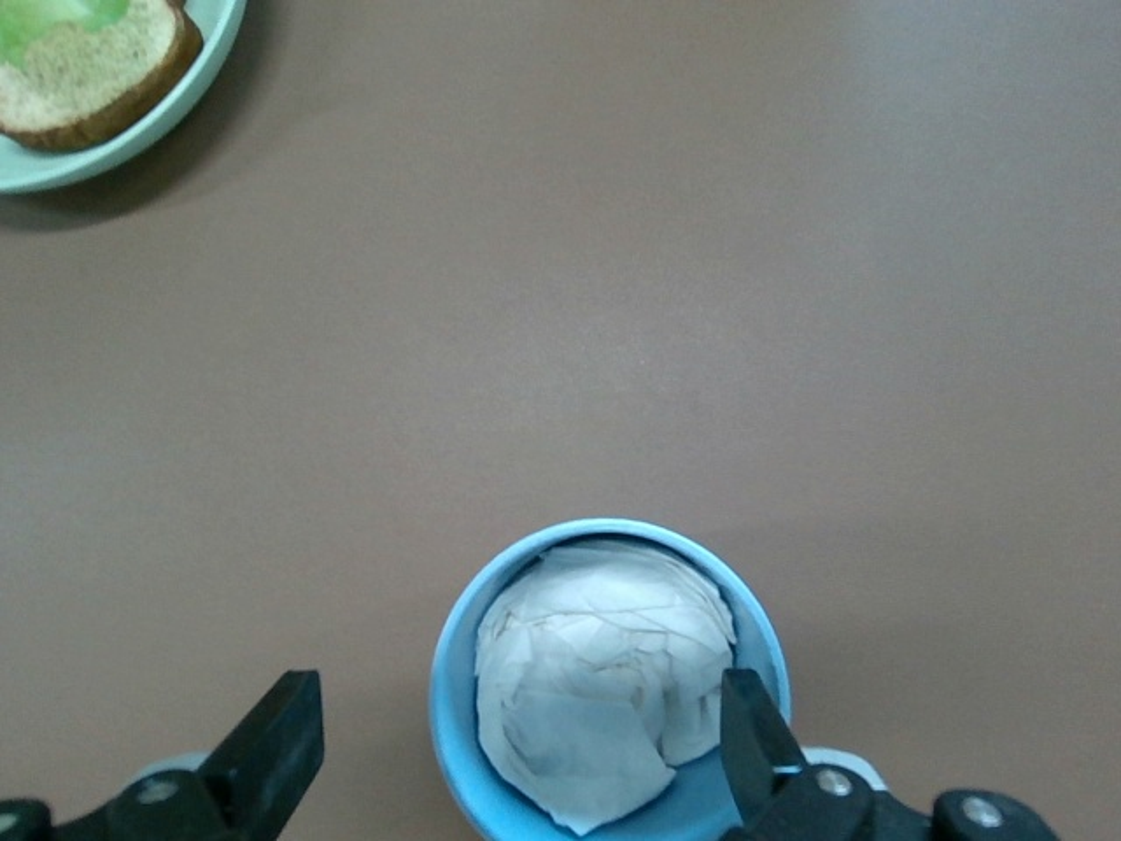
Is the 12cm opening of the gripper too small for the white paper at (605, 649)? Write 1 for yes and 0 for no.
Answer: 0
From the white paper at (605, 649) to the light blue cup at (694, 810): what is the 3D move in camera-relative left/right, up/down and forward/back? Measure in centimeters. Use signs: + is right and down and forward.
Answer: (2.1, 3.7, -0.6)
